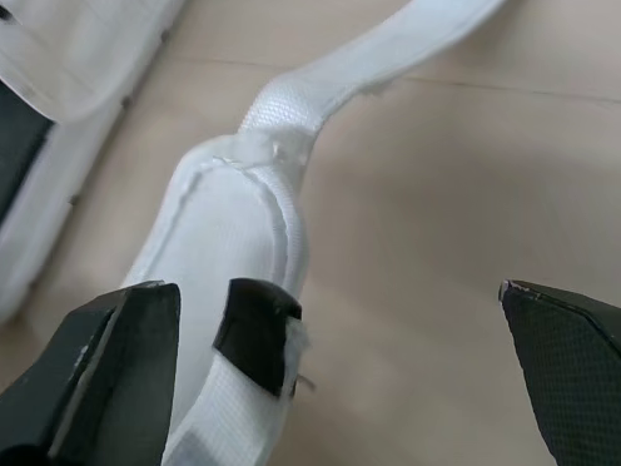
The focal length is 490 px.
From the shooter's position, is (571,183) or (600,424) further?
(571,183)

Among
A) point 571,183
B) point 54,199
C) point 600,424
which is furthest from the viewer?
point 54,199

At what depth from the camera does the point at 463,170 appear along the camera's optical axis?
0.136 m

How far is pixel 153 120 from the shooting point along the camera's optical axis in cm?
21.6

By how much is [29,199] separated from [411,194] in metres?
0.155

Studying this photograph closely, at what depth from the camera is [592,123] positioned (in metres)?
0.124

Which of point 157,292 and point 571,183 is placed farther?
point 571,183

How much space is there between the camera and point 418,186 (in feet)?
0.461

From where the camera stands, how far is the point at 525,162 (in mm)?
130

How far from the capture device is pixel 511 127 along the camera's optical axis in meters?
0.134

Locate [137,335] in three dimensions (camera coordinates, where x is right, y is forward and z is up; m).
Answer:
(-0.027, 0.074, -0.016)

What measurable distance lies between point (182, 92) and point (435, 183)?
12.6 centimetres

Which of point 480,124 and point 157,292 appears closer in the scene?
point 157,292

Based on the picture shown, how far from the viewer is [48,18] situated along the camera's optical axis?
171mm

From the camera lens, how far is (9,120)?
0.212 metres

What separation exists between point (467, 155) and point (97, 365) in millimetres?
111

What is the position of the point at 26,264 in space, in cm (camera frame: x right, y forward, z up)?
(-12.3, 20.5, -1.4)

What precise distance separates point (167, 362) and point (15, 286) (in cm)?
15.8

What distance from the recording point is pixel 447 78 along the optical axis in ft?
0.483

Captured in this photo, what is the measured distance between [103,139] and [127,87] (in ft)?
0.083

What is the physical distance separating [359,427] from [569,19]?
125mm

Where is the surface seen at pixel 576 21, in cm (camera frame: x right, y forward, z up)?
(7.2, 13.5, 5.7)

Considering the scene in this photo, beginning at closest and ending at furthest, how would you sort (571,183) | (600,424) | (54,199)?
(600,424), (571,183), (54,199)
